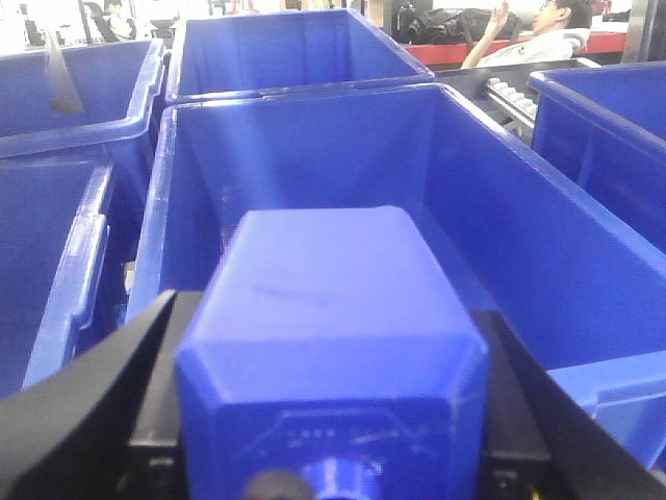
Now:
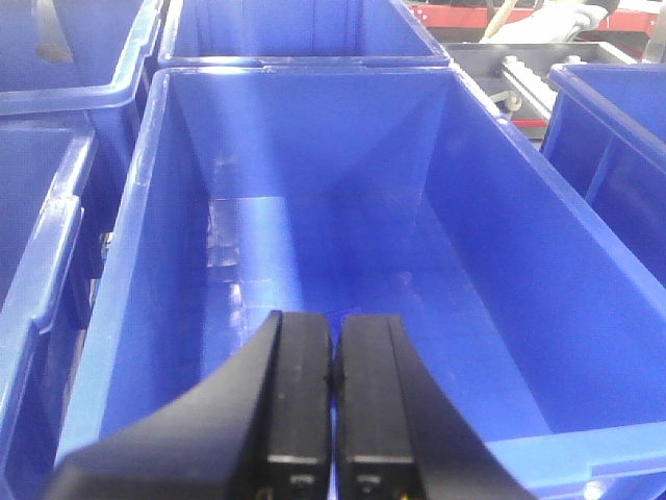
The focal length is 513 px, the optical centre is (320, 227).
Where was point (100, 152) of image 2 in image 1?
[119, 182]
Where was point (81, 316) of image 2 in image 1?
[112, 326]
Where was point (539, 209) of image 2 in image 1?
[531, 195]
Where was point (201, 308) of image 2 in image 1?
hidden
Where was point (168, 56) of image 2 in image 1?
[174, 96]
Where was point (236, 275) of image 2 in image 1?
hidden
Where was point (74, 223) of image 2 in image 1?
[102, 238]
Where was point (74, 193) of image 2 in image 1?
[100, 212]
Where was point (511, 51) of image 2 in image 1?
[494, 74]
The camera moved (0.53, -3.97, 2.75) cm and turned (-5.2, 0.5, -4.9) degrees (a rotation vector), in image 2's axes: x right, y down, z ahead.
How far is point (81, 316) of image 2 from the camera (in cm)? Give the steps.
Match in image 1: (112, 326)
Lens distortion: small
Without the rotation = (112, 326) rotated by (5.2, -0.5, 4.9) degrees = (104, 261)
Shift in y = 261 - 316 = -55 px
Pixels from centre = 261 - 227 = 34 px
Depth = (focal length * move down - pixels from centre * move ahead) / shift = (513 * (-3.97) - 34 * 2.75) / (-55) = (-2036.61 - 93.5) / (-55) = -2130.11 / (-55) = 38.7 cm
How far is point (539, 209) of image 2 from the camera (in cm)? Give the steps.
Match in image 1: (531, 195)
Lens distortion: small
Without the rotation = (531, 195) rotated by (5.2, -0.5, 4.9) degrees = (531, 166)
Shift in y = 166 - 209 = -43 px
Pixels from centre = 166 - 227 = -61 px
Depth = (focal length * move down - pixels from centre * move ahead) / shift = (513 * (-3.97) - (-61) * 2.75) / (-43) = (-2036.61 - (-167.75)) / (-43) = -1868.86 / (-43) = 43.5 cm
